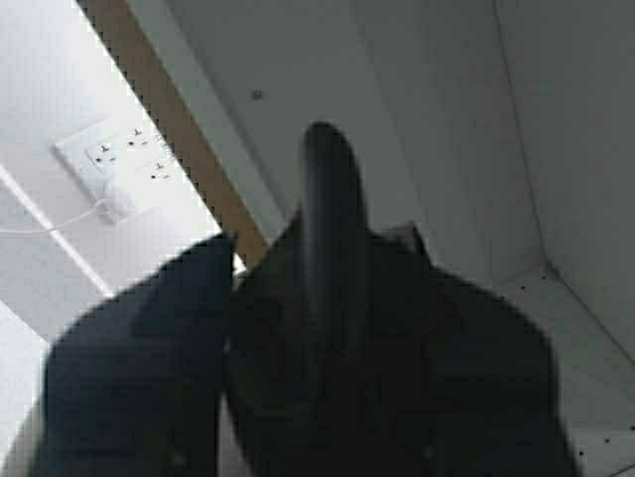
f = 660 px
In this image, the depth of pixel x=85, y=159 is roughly 62 cm.
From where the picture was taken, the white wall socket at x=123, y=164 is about 63 cm away.
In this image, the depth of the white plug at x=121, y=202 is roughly 65 cm.
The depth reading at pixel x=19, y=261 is 68 cm.
